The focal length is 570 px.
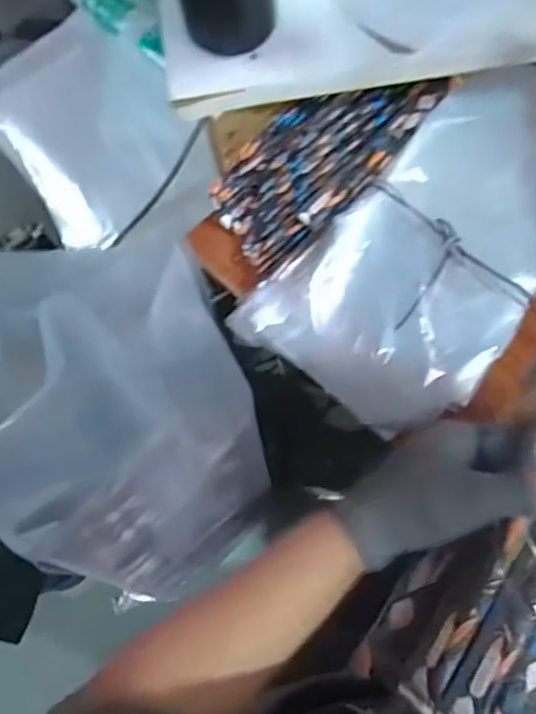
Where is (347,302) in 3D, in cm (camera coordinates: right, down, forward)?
(7.5, -4.9, 53.9)

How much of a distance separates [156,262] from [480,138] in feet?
1.491

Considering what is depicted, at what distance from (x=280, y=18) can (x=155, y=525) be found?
1.939 ft

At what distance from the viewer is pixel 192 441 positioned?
0.720 m

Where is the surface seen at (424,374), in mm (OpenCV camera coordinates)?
(144, 17, 516)

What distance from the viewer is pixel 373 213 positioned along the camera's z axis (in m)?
0.548

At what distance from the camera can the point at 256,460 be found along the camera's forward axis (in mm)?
752

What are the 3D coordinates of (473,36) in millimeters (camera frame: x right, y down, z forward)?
(180, -277, 515)

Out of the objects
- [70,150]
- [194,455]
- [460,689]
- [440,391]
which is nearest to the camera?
[460,689]

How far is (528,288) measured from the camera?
53.9 centimetres

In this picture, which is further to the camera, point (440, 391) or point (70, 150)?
point (70, 150)

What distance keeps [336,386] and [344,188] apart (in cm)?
19.6

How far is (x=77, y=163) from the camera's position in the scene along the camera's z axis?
2.964ft

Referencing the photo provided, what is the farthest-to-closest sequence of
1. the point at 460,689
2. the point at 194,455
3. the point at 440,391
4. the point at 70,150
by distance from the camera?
the point at 70,150
the point at 194,455
the point at 440,391
the point at 460,689

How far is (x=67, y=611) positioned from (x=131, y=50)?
3.591 feet

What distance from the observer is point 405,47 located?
0.523m

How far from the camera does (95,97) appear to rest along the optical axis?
90.8 cm

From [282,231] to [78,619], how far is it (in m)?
1.073

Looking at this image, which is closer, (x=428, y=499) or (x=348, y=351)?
(x=428, y=499)

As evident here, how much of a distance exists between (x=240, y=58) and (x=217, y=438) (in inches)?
16.31

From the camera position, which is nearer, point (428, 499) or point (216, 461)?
point (428, 499)

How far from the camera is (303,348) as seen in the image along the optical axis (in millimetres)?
537

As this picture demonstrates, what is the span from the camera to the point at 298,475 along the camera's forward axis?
3.245ft
